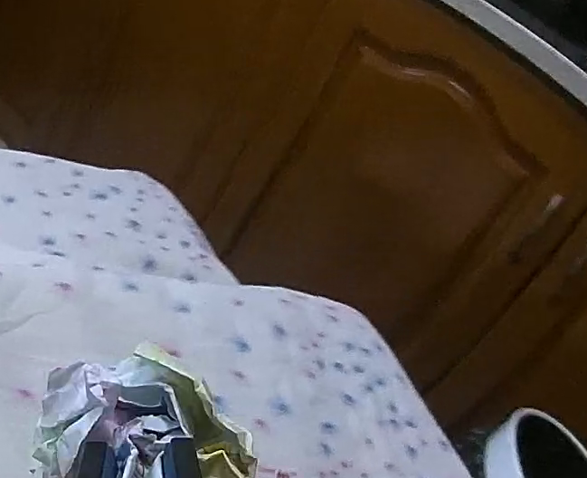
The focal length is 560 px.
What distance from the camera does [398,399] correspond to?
0.389m

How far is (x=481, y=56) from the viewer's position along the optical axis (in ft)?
2.224

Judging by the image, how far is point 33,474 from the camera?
0.637 feet

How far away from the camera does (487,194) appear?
27.59 inches

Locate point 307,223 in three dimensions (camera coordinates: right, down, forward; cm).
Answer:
(2.2, -2.4, 84.9)

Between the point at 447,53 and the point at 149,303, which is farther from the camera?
the point at 447,53

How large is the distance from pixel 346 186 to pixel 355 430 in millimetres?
510

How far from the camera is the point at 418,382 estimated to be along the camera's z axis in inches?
30.65

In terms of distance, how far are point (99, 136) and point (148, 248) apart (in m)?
0.688

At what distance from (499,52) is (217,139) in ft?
1.574

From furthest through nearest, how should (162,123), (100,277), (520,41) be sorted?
(162,123)
(520,41)
(100,277)

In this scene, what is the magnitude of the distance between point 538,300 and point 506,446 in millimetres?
343

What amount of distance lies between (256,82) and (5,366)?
2.322 feet

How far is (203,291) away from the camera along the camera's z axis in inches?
14.20

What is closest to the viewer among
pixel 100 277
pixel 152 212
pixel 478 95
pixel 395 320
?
pixel 100 277

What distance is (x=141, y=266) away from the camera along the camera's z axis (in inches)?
17.36

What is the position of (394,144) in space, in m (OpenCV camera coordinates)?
(0.144, -0.130, 0.761)

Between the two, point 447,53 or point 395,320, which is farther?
point 395,320

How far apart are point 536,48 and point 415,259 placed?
330 mm

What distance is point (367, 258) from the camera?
80.3cm

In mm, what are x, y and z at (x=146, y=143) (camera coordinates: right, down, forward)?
(-266, -180, 1003)

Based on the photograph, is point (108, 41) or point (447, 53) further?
point (108, 41)

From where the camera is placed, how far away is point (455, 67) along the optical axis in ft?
2.293
